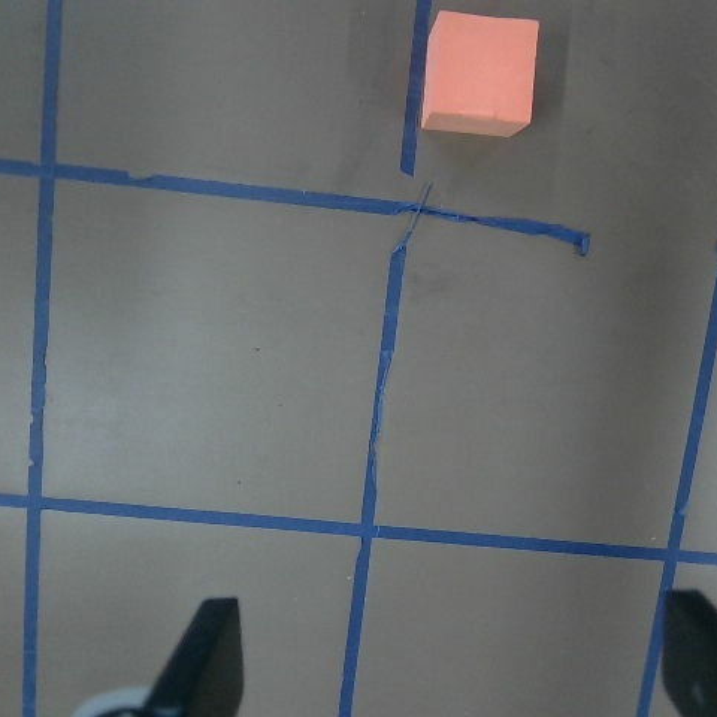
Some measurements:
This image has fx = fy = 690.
lateral/vertical alignment correction for the orange block
(in cm) Reply in plain English.
Answer: 3.6 centimetres to the right and 21.2 centimetres up, then it's aligned.
How much does the wrist need to advance for the fingertips to be even with the orange block in cm? Reply in plain English.
Answer: Looks like 28.2 centimetres.
